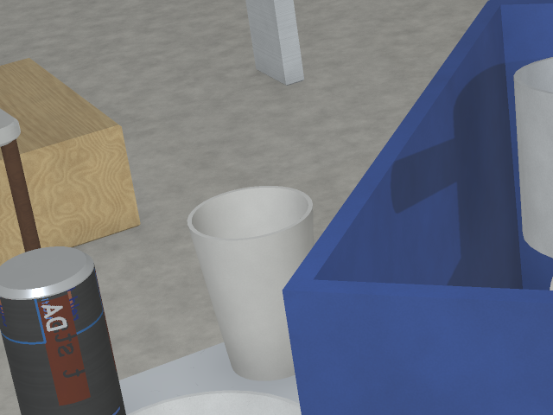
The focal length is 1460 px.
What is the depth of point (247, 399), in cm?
88.7
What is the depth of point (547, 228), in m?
0.819
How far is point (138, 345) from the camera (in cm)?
262.7
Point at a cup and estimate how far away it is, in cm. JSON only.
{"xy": [253, 271], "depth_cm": 94.2}
